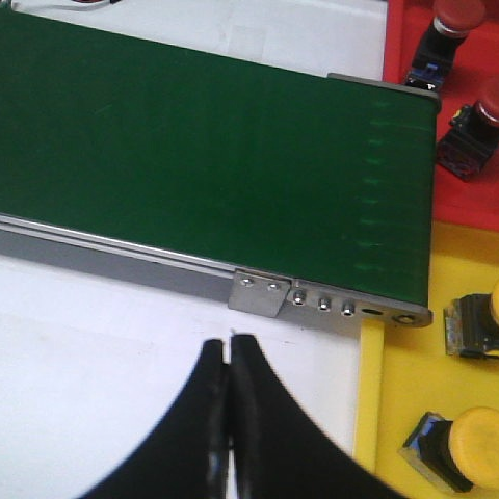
If I wanted my jaws lined up with the yellow button @ (489, 447), how far would I slide sideways?
(a) 4.9 in right
(b) 4.9 in left
a
How far sideways must you move the gripper to be aligned with the red button @ (451, 16)?
(a) 6.2 in right
(b) 6.2 in left
a
Give the horizontal offset in the image from the fingertips to the yellow tray @ (421, 378).
(a) 4.9 in left
(b) 4.9 in right
b
Identify whether the end effector should move up or down in the wrist image to point at the yellow button @ (489, 447).
(a) up
(b) down
b
Along the gripper's pointing direction, would the yellow button @ (489, 447) lie beyond a 8 in advance?
(a) No
(b) Yes
a
What is the depth value of the red button @ (451, 16)?
(a) 8.5 in
(b) 14.7 in
b
What distance separates the yellow tray @ (421, 378) from the camera?
(a) 85.3 in
(b) 13.3 in
(c) 24.7 in
(d) 45.9 in
b
Up or down from the gripper's aim in the wrist cam: how far to the red button @ (451, 16)?
(a) 3.5 in up
(b) 3.5 in down
a
